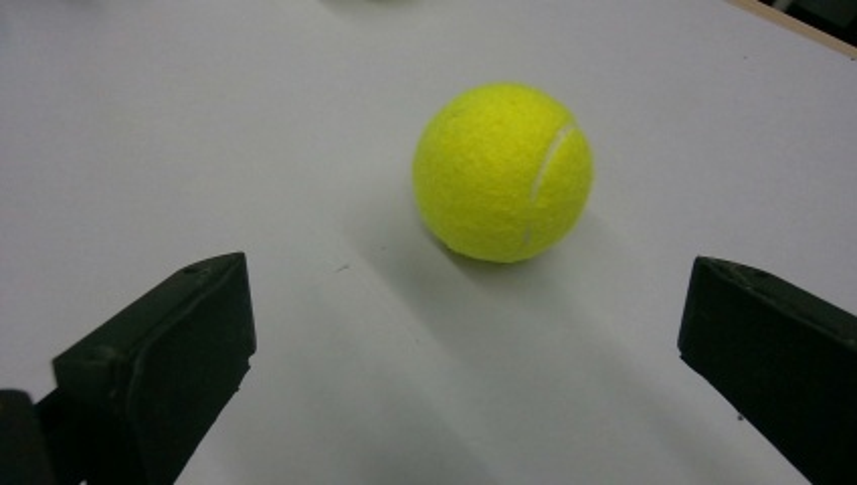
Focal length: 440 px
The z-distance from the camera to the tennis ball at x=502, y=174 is 5.4in.
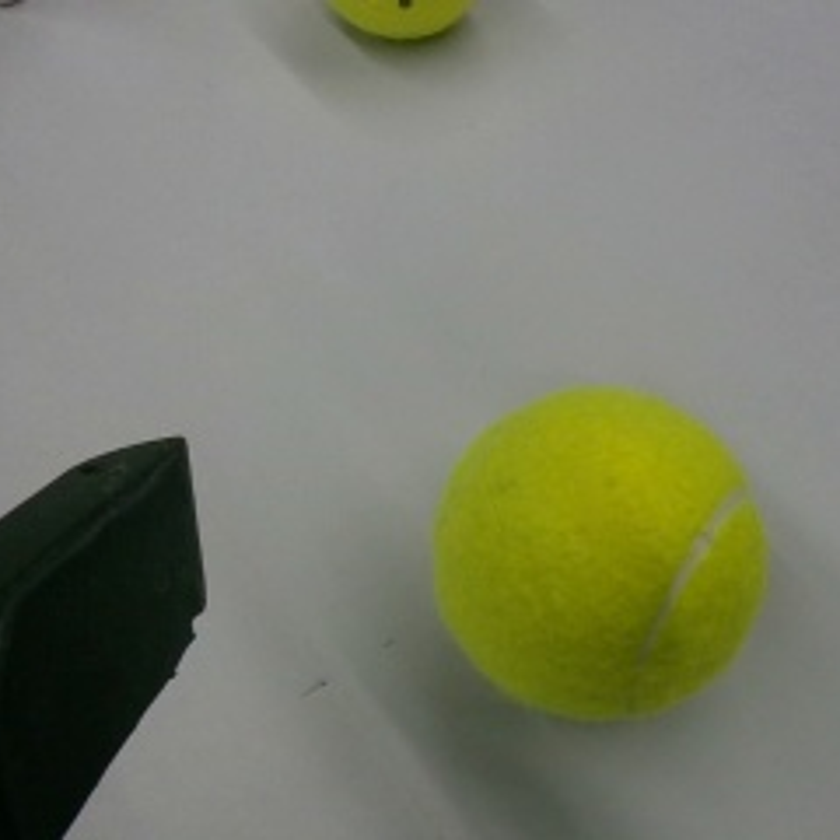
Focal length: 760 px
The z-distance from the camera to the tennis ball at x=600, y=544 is 4.9in.
